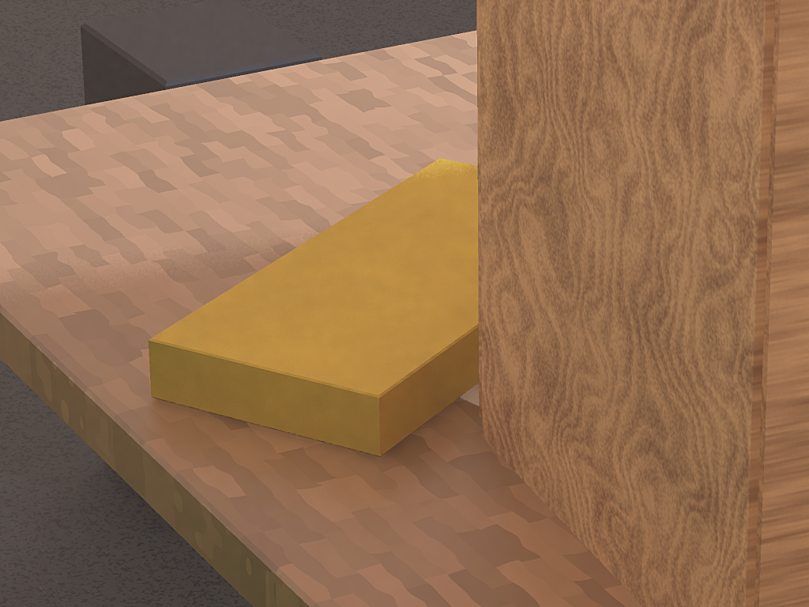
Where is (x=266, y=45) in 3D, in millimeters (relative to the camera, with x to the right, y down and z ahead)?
(-138, -258, 3156)

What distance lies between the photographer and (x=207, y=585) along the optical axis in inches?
124.38

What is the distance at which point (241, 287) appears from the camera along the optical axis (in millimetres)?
1425

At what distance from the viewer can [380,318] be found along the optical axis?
1391mm

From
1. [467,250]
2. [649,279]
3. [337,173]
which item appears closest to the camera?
[649,279]

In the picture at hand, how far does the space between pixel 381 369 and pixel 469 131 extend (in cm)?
36.5

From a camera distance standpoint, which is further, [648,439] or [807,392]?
[648,439]

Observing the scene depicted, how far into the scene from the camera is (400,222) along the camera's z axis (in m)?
1.493

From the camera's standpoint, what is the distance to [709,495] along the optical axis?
1.137m

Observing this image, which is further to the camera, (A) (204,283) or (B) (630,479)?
(A) (204,283)

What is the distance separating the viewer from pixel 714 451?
1127 mm

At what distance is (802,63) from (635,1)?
103 millimetres

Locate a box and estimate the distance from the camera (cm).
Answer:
(344,324), 138.6 cm

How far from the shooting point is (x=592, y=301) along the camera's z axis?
47.61 inches

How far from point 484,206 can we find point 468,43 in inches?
20.69

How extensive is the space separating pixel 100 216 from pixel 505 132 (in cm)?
37.1

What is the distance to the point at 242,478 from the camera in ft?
4.317

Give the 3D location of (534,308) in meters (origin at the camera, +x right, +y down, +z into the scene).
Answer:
(0.052, 0.002, 1.267)
